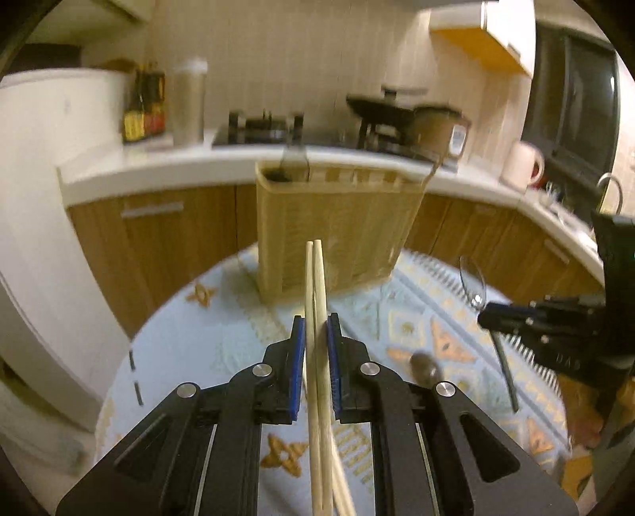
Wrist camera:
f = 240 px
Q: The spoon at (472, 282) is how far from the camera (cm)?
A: about 18.6 centimeters
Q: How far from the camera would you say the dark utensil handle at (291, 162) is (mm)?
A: about 246 millimeters
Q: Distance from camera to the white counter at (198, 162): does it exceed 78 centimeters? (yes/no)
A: no
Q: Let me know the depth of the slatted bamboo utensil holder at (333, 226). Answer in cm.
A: about 23.3 centimeters
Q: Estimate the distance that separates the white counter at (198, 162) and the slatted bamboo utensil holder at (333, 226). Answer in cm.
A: about 29.8 centimeters
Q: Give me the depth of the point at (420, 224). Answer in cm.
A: about 66.0 centimeters
